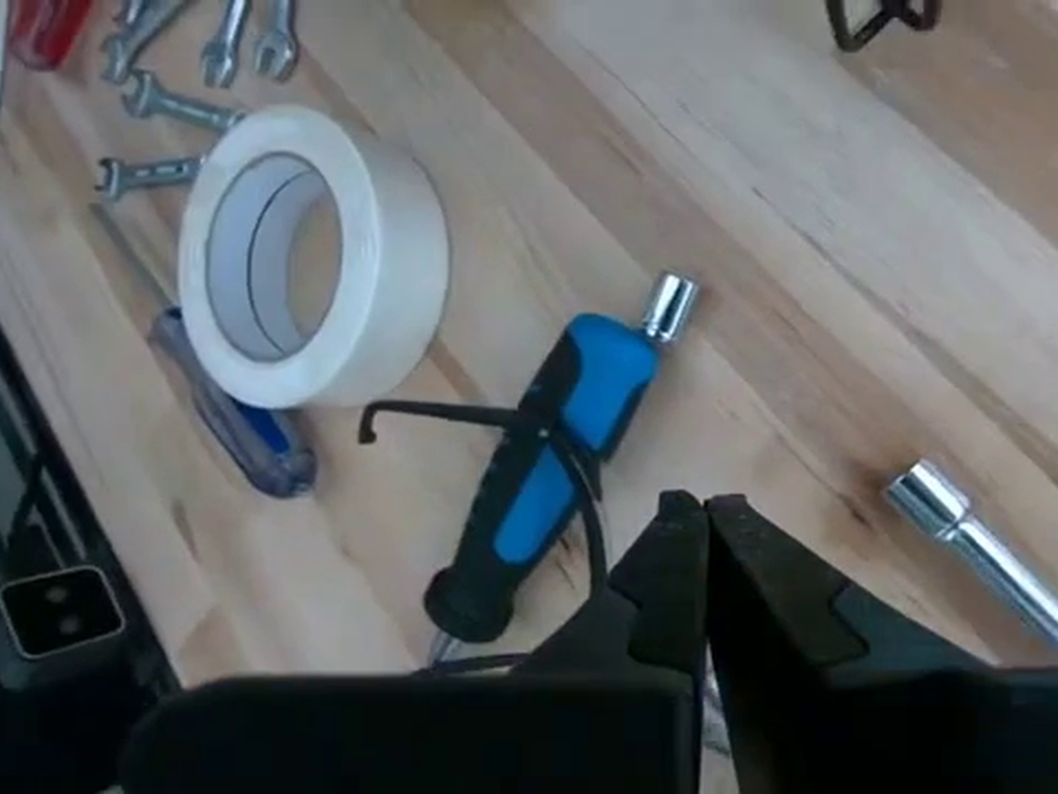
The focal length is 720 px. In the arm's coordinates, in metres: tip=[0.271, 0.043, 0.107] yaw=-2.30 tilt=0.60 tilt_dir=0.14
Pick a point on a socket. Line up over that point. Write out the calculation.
Socket: at (979, 541)
Going straight down, the gripper lands at: (856, 467)
Error right in the picture: about 0.034 m
Error up in the picture: about -0.019 m
Picture right, in the arm's axes = (cos(yaw), sin(yaw)) = (cos(-2.30), sin(-2.30)) = (-0.666, -0.746)
Picture up, in the arm's axes = (-sin(yaw), cos(yaw)) = (0.746, -0.666)
Move = error right * picture right + error up * picture up = 0.034 * (-0.666, -0.746) + (-0.019) * (0.746, -0.666) = (-0.037, -0.013) m
New position = tip + move = (0.271, 0.043) + (-0.037, -0.013) = (0.234, 0.030) m
Length of the move = sqrt((-0.037)^2 + (-0.013)^2) = 0.039 m
Lined up to begin with (within 0.02 m)? 0.039 >= 0.02, so no
